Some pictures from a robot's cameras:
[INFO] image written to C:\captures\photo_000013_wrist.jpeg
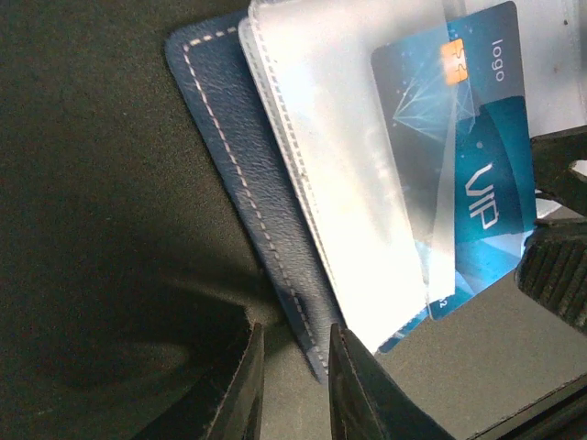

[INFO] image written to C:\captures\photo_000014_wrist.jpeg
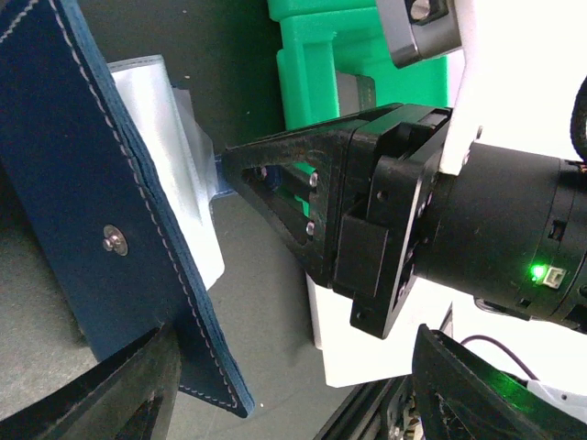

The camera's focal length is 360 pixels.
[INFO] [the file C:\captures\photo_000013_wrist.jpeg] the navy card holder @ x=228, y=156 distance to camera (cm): 8.2
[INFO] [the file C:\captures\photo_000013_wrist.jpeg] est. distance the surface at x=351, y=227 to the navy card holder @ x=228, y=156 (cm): 3.5
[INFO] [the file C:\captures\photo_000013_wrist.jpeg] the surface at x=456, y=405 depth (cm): 14.4
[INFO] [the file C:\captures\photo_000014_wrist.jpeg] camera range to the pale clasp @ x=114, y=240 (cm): 9.2
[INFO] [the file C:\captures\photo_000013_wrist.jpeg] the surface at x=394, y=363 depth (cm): 12.4
